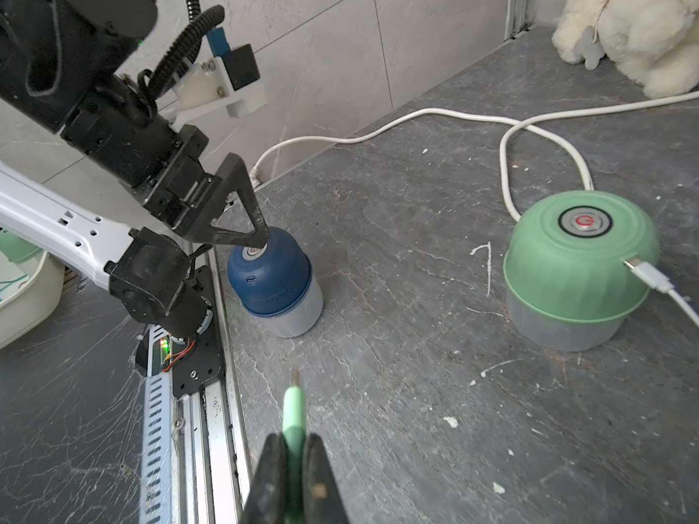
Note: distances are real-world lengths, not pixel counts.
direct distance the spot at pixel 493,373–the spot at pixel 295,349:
0.204 meters
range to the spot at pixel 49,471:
0.367 meters
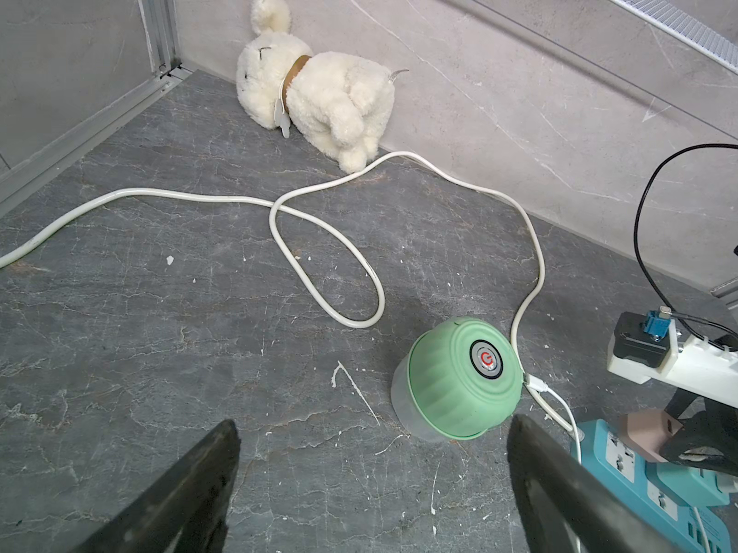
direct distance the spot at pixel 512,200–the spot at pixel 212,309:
0.515 meters
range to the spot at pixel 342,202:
0.444 meters
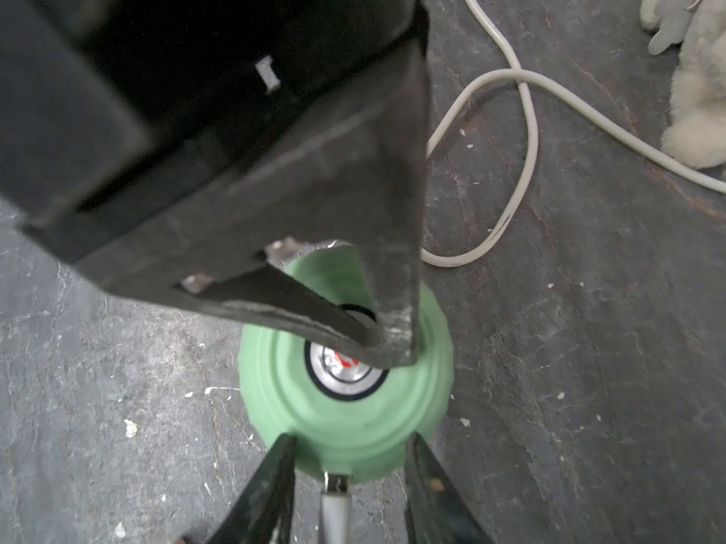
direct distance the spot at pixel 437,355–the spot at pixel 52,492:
0.244 meters
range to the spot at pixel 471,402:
0.205 meters
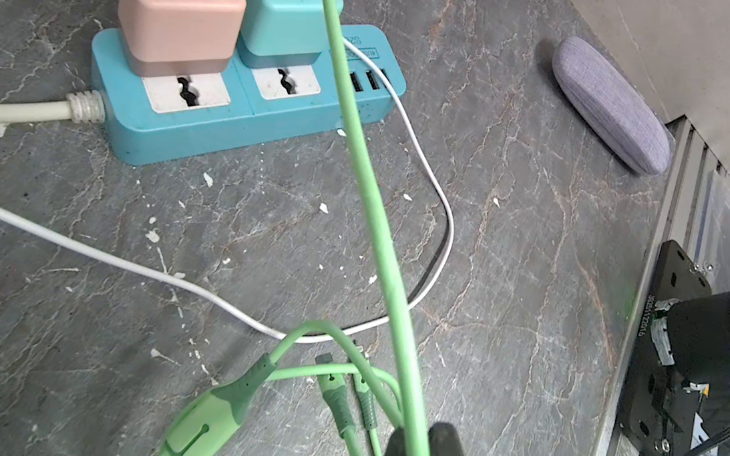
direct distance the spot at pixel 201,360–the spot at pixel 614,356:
0.295 meters
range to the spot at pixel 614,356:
0.333 meters
